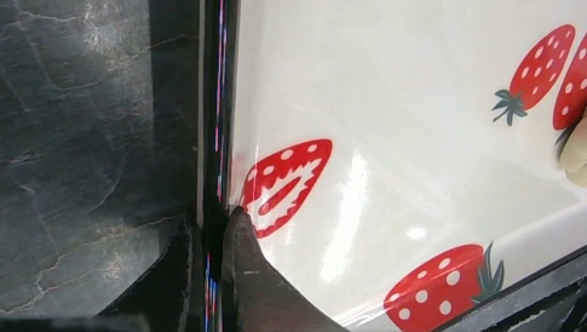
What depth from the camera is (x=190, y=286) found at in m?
0.09

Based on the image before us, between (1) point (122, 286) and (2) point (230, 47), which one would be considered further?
(1) point (122, 286)

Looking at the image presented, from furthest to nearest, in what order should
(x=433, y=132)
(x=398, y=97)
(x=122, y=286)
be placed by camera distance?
(x=433, y=132) → (x=398, y=97) → (x=122, y=286)

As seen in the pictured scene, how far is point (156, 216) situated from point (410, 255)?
129mm

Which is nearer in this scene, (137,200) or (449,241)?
(137,200)

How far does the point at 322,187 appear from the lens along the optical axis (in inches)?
6.86

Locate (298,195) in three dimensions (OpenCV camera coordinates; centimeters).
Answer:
(0.1, 0.9, 16.9)

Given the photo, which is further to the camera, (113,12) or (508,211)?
(508,211)

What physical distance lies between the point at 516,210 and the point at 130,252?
19.8cm

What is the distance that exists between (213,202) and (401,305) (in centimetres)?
14.2

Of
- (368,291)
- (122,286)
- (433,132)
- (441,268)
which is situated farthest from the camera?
(441,268)

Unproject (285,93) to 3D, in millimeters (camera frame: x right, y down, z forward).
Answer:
(-3, -20, 143)

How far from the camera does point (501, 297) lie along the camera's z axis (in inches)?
12.23

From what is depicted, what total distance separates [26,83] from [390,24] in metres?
0.10

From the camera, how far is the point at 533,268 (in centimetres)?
32.7

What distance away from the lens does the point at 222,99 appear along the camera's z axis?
13.0 centimetres

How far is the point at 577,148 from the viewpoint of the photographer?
25.3cm

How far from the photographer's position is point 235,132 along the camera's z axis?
14.0 cm

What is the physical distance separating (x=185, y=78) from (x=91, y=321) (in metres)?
0.10

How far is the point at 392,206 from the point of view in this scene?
0.673ft

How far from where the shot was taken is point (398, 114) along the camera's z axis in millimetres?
178

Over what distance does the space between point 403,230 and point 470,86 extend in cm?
6.2

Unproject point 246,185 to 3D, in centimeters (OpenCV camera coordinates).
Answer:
(-1.4, 0.6, 15.2)
